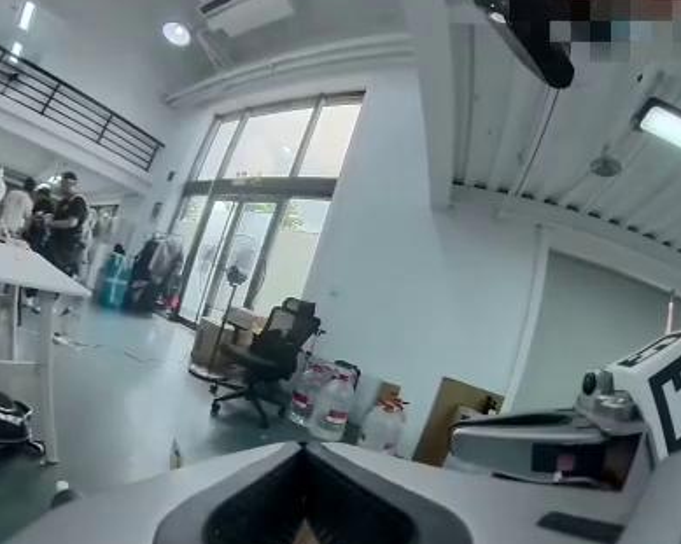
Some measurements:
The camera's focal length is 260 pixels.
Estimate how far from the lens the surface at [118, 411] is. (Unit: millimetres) 1031 millimetres
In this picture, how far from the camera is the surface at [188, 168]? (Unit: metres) 4.424 metres
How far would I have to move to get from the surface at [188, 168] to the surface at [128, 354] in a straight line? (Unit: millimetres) 3893 millimetres
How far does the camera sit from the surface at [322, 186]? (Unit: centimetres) 352.1 centimetres
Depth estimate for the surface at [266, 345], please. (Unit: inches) 83.3 inches
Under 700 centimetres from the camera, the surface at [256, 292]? yes
